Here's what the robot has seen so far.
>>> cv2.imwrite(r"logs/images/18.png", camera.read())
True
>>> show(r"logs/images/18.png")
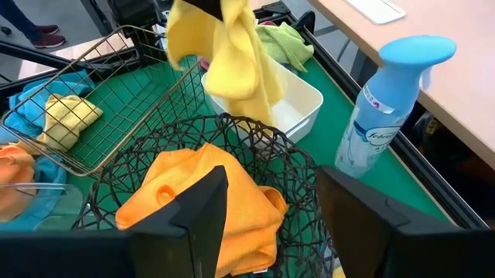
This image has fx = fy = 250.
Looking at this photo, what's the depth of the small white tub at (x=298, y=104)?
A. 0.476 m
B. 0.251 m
A
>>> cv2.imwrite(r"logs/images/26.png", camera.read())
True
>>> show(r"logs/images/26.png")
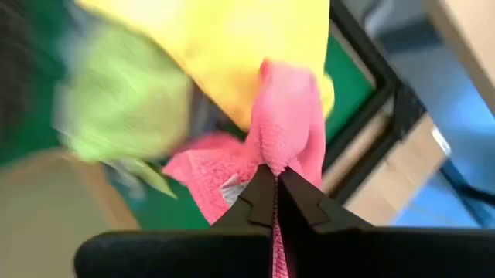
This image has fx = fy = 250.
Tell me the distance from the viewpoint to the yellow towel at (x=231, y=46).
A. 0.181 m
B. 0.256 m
B
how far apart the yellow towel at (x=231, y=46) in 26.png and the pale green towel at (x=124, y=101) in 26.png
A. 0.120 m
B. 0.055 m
A
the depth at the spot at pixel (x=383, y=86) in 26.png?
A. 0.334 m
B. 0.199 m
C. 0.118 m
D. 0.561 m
A
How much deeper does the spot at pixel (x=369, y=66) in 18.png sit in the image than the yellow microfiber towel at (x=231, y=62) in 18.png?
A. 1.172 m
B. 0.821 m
B
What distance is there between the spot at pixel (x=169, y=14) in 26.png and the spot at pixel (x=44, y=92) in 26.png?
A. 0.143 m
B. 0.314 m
A
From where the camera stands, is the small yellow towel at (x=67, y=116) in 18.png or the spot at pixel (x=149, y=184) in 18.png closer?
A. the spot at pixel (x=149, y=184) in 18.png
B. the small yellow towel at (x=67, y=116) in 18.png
A
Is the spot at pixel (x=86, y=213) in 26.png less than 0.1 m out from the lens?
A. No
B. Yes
A
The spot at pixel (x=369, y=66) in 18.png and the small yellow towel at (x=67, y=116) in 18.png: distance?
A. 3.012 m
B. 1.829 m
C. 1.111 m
C
